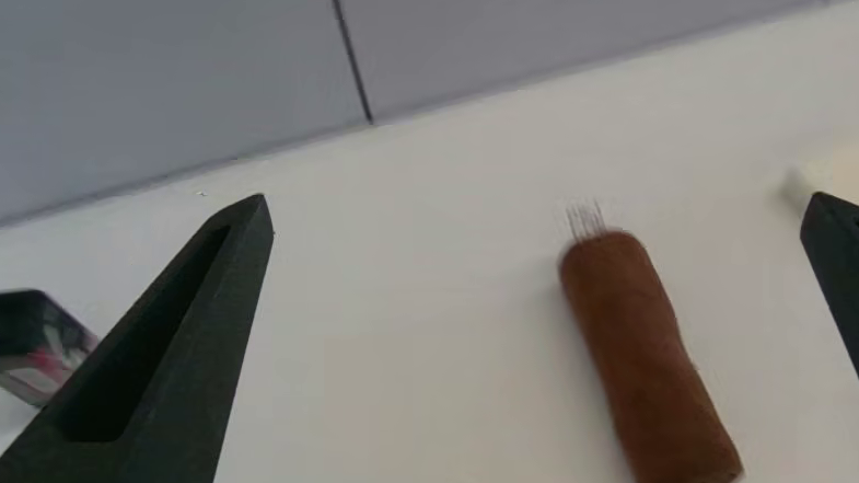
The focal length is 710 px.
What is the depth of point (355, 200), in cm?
53.2
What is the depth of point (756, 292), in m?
0.46
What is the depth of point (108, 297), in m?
0.50
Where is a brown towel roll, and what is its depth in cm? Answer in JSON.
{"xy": [680, 448], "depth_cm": 36.2}
